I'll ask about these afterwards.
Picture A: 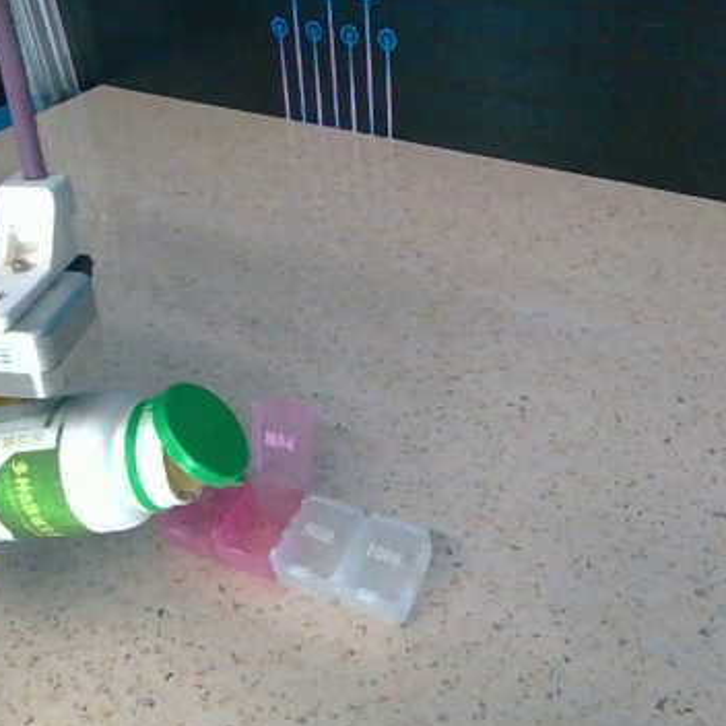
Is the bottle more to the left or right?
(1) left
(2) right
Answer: (1)
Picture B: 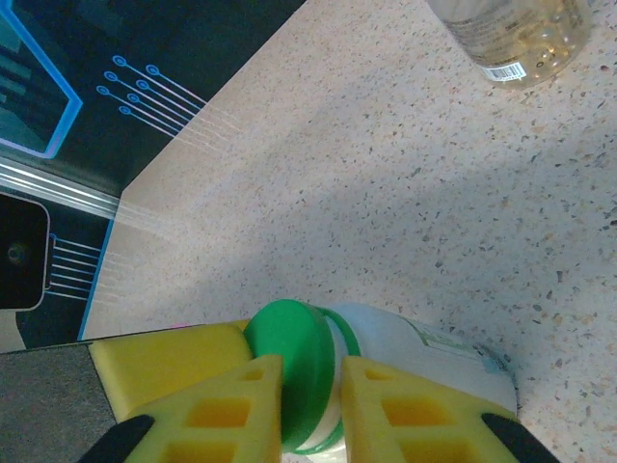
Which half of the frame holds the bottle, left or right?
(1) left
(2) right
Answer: (2)
